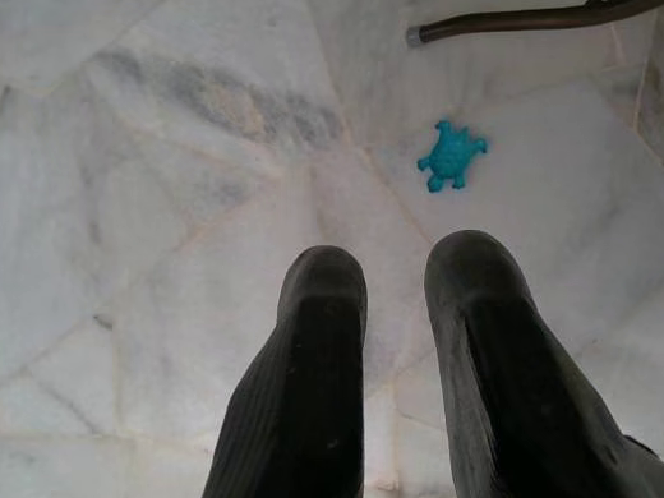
Q: Which object, the pale stone floor at column 142, row 194 or the small blue toy at column 450, row 156, has more distance to the camera?
a) the pale stone floor
b) the small blue toy
A: a
Q: How far away from the viewer does the point at column 529, row 183 sit?
a) 66.8 centimetres
b) 267.4 centimetres
c) 168.4 centimetres
d) 106.0 centimetres
A: a
Q: The point at column 402, row 241 closer than the point at column 47, row 144?
a) No
b) Yes
A: b
Q: Measure how much further back the point at column 49, row 437 is relative to the point at column 516, row 166.
a) 29.5 centimetres
b) 13.7 centimetres
A: b
